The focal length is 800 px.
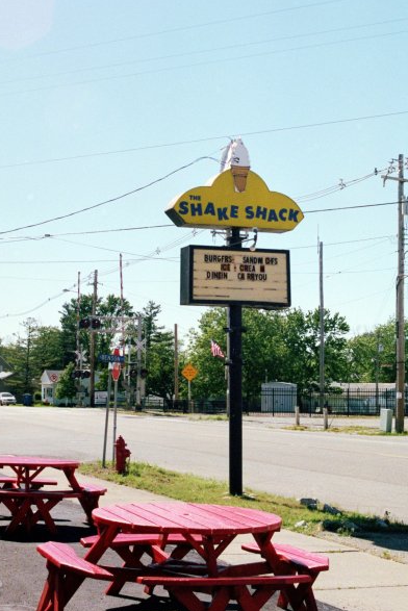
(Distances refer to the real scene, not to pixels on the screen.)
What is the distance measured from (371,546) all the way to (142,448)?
1434 cm

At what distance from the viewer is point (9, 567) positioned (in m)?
7.09

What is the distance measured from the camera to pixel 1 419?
38.3 metres

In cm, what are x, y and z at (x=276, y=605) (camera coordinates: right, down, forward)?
(55, 230, 613)

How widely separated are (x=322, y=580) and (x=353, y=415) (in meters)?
50.0

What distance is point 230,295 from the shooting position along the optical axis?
12.6m

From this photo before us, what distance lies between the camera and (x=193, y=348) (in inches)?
2998

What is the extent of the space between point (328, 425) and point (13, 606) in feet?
117

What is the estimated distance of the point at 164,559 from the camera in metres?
6.06

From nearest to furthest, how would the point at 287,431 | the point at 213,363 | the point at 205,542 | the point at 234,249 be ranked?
the point at 205,542 → the point at 234,249 → the point at 287,431 → the point at 213,363

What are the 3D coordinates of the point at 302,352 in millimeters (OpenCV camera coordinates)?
(9584, 4569, 78325)

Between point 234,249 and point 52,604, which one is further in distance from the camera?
point 234,249

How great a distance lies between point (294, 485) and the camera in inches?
577

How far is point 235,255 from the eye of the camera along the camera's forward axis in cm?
1274

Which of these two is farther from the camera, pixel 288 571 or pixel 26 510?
pixel 26 510

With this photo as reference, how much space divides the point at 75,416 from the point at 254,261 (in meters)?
32.9

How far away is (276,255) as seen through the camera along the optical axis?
13.0 metres

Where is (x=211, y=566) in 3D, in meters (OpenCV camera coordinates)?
(0.05, 1.71, 5.23)

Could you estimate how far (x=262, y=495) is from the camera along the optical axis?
12.4 meters

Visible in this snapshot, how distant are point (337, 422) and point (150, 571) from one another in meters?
41.4

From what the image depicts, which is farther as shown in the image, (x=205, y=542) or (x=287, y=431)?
(x=287, y=431)

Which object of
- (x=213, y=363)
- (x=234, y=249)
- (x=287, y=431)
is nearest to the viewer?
(x=234, y=249)

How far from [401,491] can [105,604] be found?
9.24 meters
